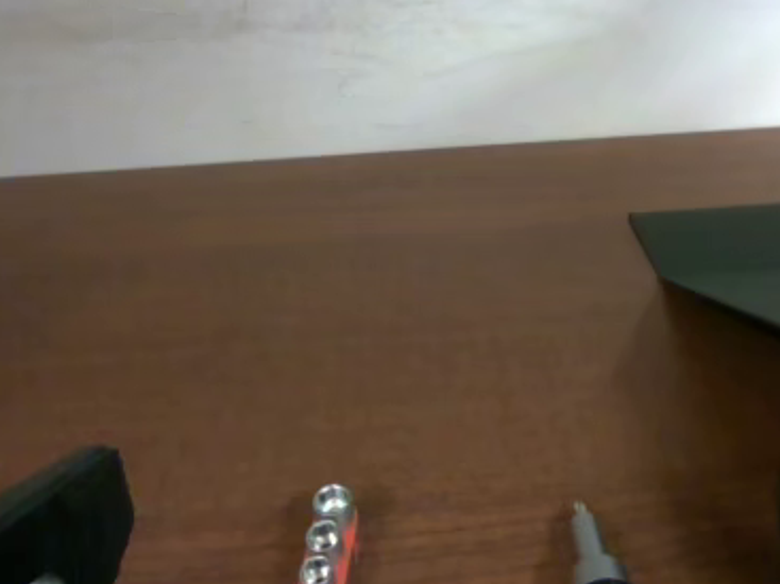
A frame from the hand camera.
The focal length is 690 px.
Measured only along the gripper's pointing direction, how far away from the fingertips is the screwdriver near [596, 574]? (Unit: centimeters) 9.3 centimetres
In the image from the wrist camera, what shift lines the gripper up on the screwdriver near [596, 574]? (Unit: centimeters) 4.8 centimetres right and 14.1 centimetres down
